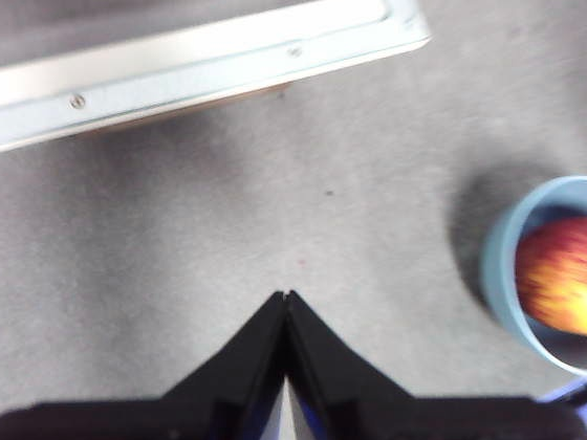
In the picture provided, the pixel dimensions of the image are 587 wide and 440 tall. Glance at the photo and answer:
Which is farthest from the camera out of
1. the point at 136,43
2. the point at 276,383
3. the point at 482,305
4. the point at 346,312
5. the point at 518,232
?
the point at 482,305

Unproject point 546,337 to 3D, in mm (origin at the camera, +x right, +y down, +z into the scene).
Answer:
(162, 75, 311)

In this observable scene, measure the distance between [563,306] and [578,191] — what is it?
82 mm

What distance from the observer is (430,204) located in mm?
335

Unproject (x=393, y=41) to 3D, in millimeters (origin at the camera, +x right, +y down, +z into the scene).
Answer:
(61, -110, 291)

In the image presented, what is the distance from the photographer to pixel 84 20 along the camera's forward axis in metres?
0.295

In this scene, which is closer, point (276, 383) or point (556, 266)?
point (276, 383)

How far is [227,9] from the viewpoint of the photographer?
31.8cm

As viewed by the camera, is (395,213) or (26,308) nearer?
(26,308)

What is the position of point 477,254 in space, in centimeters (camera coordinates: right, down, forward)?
(12.9, 2.4, 33.9)

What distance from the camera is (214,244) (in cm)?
29.8

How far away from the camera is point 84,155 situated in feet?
0.940

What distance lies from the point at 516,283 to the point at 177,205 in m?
0.213

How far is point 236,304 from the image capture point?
0.973 ft

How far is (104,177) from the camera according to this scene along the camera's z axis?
0.943 feet

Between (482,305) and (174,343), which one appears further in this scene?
(482,305)

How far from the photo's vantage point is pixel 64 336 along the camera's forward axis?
0.894ft

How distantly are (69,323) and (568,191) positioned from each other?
0.317m

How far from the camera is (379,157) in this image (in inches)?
13.01

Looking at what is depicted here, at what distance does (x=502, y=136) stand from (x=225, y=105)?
20.4 centimetres

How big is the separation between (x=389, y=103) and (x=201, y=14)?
0.141 meters

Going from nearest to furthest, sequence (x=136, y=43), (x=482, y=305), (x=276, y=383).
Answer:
1. (x=276, y=383)
2. (x=136, y=43)
3. (x=482, y=305)

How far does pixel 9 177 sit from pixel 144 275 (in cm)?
9.6
